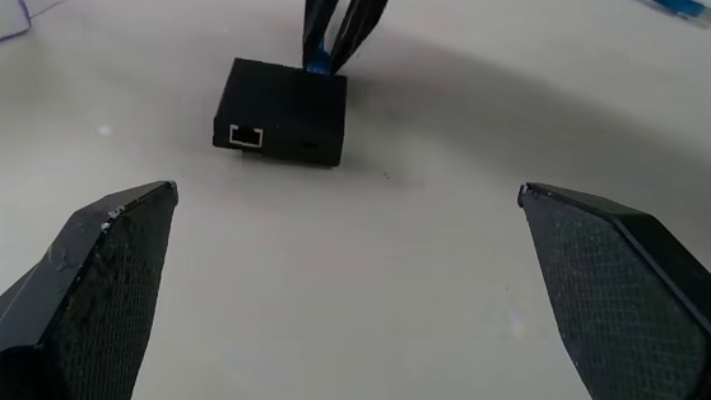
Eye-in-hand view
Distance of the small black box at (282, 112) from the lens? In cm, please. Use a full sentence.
Looking through the camera, the small black box at (282, 112) is about 20.8cm away.
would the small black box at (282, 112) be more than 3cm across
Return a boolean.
true
